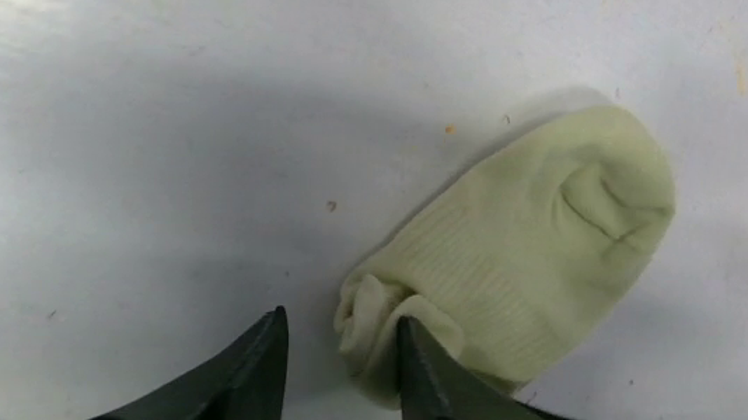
[INFO] required lateral move for the cream sock at <521, 259>: right
[INFO] the cream sock at <521, 259> camera distance (inches): 7
